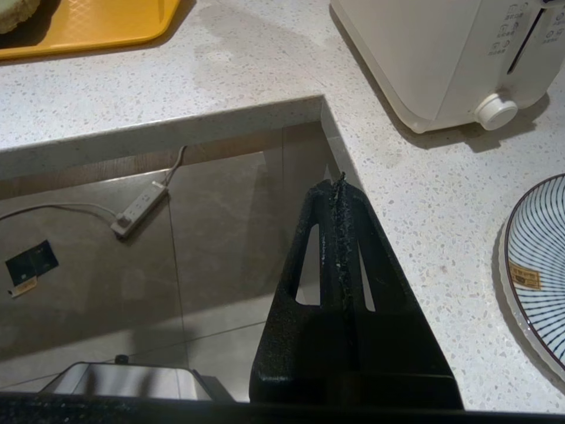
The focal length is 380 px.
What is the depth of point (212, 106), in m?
0.35
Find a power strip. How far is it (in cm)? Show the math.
Pixel: (132, 215)
Endpoints: (115, 234), (160, 183)
Size in the image = sqrt((160 - 115)**2 + (234 - 183)**2) = 68 px
Actual size ~ 21.9 cm
Distance = focal length * actual size / size in the image = 380 * 21.9 / 68 = 122.4 cm
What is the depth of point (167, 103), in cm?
35.4
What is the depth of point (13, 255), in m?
1.18
